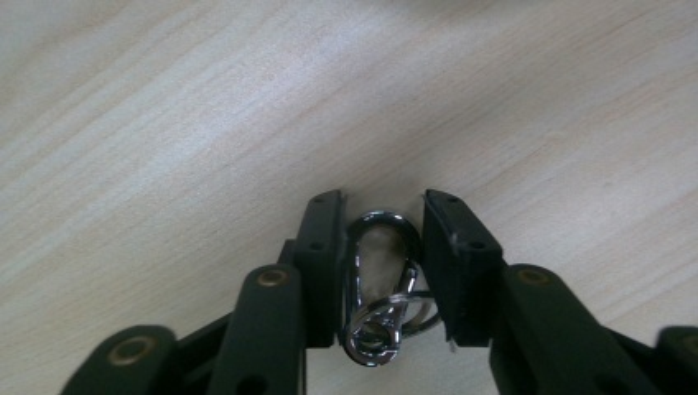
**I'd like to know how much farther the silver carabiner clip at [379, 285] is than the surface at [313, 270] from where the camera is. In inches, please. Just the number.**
1.1

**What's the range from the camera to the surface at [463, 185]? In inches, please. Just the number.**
4.4

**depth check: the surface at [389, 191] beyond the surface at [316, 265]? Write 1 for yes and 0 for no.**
1

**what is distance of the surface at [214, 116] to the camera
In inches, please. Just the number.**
4.1

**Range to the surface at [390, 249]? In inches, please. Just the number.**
3.8

